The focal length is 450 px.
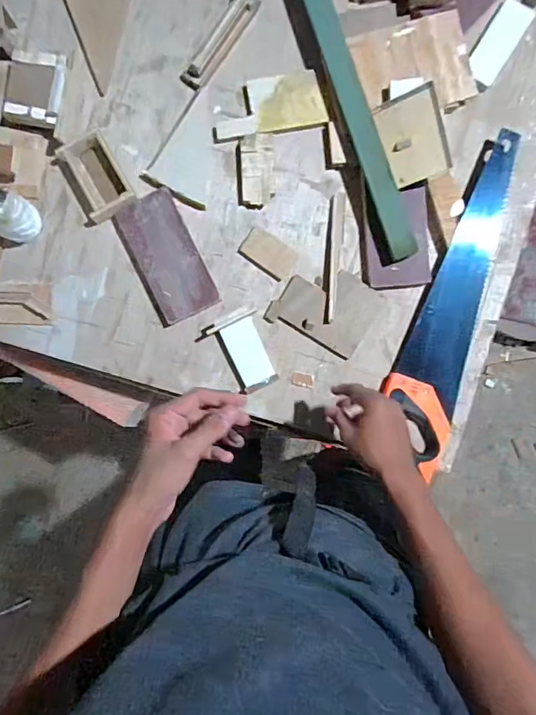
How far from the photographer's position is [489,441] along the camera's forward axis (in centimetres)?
141.8

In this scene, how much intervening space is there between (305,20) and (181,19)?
195 mm

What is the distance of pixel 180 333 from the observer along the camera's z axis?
28.21 inches

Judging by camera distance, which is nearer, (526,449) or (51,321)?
(51,321)

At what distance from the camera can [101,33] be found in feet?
2.34

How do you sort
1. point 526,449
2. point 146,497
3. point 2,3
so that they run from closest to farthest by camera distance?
point 146,497 < point 2,3 < point 526,449

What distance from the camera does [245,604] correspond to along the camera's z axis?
338 millimetres

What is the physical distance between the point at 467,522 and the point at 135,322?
121.0cm

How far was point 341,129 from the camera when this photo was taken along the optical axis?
697mm

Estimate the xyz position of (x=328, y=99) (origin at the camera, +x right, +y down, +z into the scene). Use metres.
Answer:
(0.090, -0.390, 0.706)

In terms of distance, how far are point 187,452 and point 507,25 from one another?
0.80 m

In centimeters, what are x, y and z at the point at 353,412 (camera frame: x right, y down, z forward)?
(11.5, 7.6, 62.2)

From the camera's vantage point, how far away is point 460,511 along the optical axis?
1.41 meters

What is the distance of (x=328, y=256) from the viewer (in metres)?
0.71

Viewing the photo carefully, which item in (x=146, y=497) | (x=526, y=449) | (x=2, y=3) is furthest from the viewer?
(x=526, y=449)

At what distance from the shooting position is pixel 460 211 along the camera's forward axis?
703mm

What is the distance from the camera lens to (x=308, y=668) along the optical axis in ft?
0.94

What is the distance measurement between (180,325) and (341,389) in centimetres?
27.1

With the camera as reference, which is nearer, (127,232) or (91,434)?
(127,232)

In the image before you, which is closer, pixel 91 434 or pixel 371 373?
pixel 371 373

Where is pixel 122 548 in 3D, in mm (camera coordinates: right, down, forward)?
(-126, 166, 382)

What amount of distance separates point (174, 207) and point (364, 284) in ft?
1.03

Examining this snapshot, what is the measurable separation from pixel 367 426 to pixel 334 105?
48.2 cm
